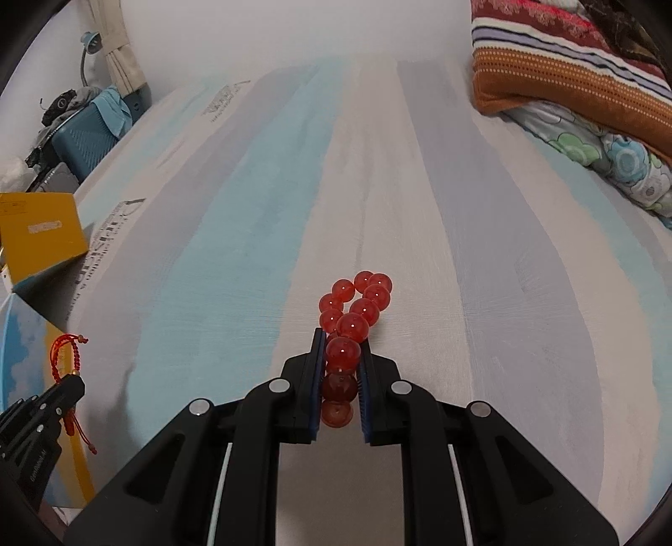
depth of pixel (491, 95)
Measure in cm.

43.0 cm

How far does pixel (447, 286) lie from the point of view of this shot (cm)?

21.6 cm

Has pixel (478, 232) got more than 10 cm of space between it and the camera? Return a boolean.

True

